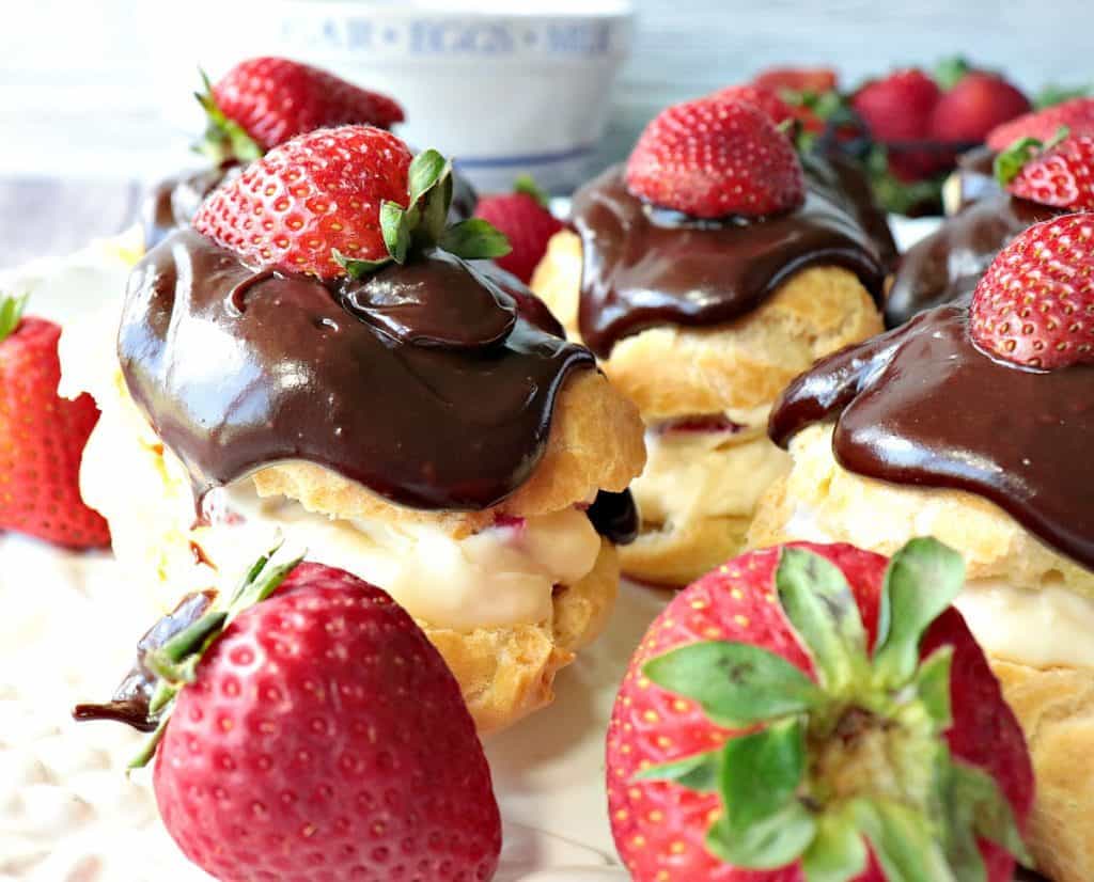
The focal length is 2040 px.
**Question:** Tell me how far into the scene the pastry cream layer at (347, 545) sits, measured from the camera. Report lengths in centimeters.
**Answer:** Roughly 27.2 cm from the viewpoint.

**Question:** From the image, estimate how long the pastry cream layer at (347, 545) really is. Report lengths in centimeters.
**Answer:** Around 6.9 cm, longest side.

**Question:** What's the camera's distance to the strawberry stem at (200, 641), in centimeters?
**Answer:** It's 23.3 cm away.

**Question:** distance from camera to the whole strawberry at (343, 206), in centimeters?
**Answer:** It's about 27.1 cm away.

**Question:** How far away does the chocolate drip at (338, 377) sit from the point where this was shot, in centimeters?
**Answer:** Roughly 26.0 cm.

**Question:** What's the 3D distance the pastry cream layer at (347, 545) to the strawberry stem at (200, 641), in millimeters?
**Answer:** Estimated: 42 mm.

